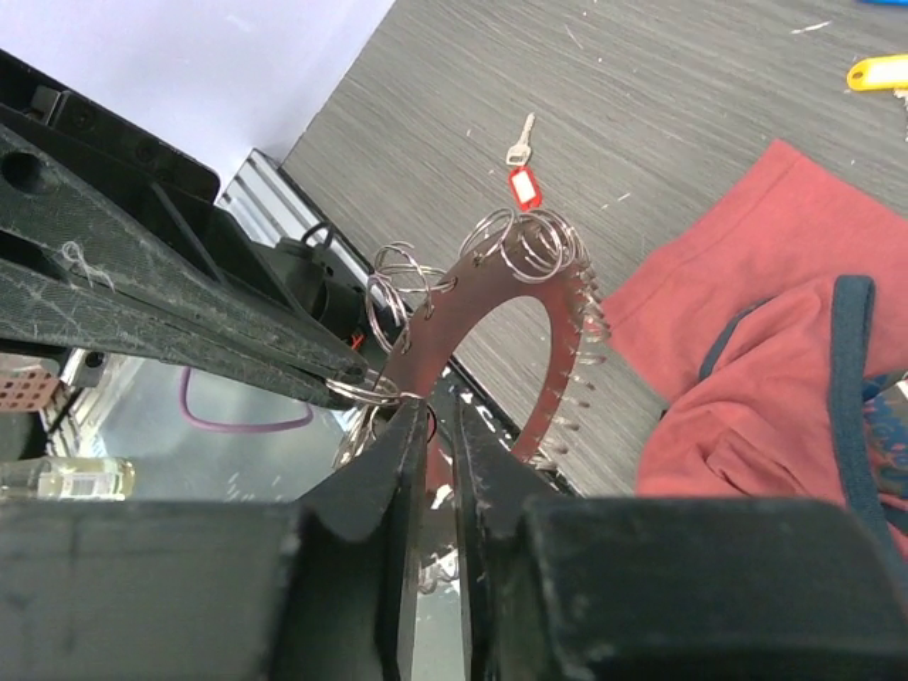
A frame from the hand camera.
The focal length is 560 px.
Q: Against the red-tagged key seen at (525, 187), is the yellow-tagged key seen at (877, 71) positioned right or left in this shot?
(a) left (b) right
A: b
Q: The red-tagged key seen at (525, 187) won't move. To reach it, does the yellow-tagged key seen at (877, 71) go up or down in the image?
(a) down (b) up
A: a
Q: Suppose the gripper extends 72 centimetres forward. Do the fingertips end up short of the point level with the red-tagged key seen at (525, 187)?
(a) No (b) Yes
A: a
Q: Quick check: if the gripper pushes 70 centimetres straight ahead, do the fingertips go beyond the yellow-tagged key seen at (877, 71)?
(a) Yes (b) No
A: a
